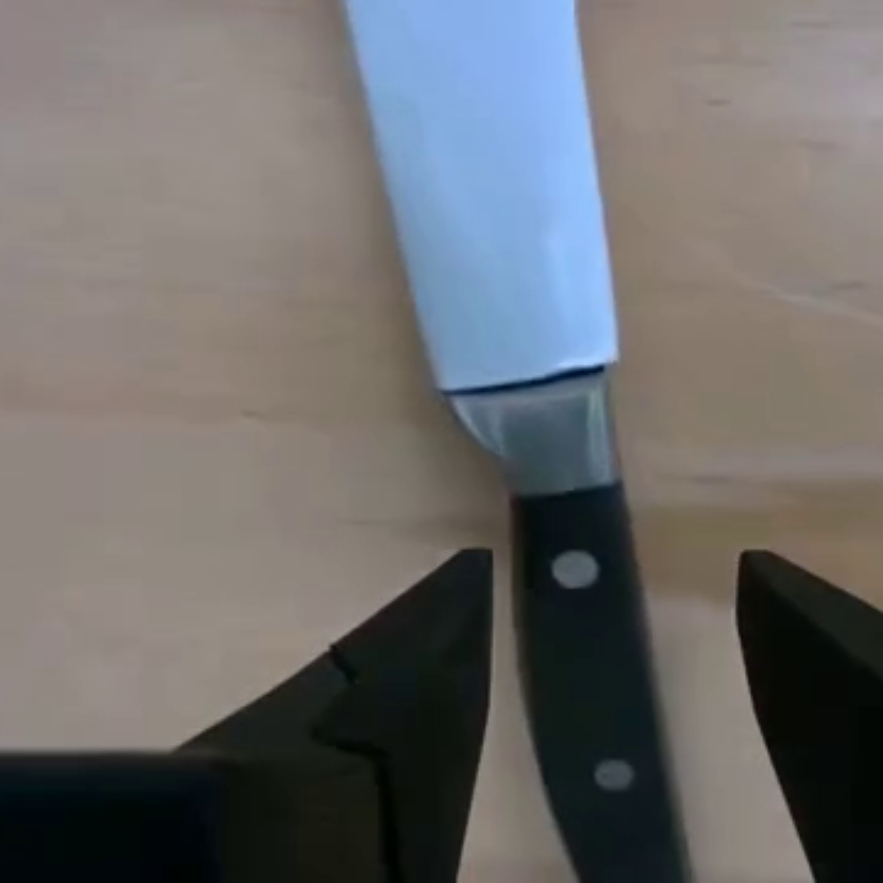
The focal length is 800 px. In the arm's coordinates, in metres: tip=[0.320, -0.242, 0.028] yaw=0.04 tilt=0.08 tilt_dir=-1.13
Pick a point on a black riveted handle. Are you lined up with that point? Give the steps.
Black riveted handle: at (580, 700)
Where the gripper would land: (611, 578)
Offset right in the picture ≈ -0.005 m
Offset up in the picture ≈ -0.019 m
Picture right, in the arm's axes = (cos(yaw), sin(yaw)) = (cos(0.04), sin(0.04)) = (0.999, 0.040)
Picture up, in the arm's axes = (-sin(yaw), cos(yaw)) = (-0.040, 0.999)
Move = offset right × picture right + offset up × picture up = -0.005 × (0.999, 0.040) + (-0.019) × (-0.040, 0.999) = (-0.004, -0.019) m
Target = tip + move = (0.320, -0.242) + (-0.004, -0.019) = (0.316, -0.261) m
Length of the move = √((-0.004)² + (-0.019)²) = 0.019 m
Lined up (within 0.02 m)? 0.019 < 0.02, so yes
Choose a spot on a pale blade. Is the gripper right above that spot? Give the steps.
Pale blade: at (484, 199)
Where the gripper would land: (611, 578)
Offset right in the picture ≈ -0.017 m
Offset up in the picture ≈ 0.051 m
Picture right, in the arm's axes = (cos(yaw), sin(yaw)) = (cos(0.04), sin(0.04)) = (0.999, 0.040)
Picture up, in the arm's axes = (-sin(yaw), cos(yaw)) = (-0.040, 0.999)
Move = offset right × picture right + offset up × picture up = -0.017 × (0.999, 0.040) + 0.051 × (-0.040, 0.999) = (-0.019, 0.050) m
Target = tip + move = (0.320, -0.242) + (-0.019, 0.050) = (0.301, -0.192) m
Length of the move = √((-0.019)² + 0.050²) = 0.053 m
Lined up (within 0.02 m)? 0.053 ≥ 0.02, so no
